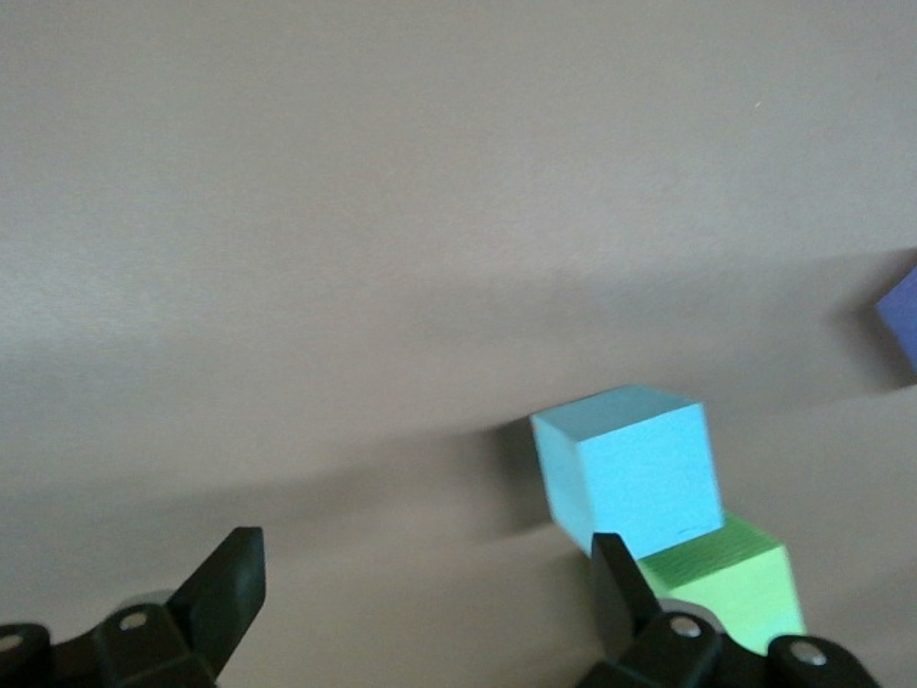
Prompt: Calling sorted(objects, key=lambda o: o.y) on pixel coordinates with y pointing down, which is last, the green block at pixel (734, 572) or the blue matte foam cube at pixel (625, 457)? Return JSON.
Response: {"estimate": "the green block"}

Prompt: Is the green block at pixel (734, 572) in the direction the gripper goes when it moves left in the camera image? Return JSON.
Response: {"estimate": "no"}

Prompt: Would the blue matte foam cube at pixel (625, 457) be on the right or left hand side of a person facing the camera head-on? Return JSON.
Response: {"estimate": "left"}

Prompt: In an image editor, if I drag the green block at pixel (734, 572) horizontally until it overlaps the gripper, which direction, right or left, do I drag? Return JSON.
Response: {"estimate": "left"}

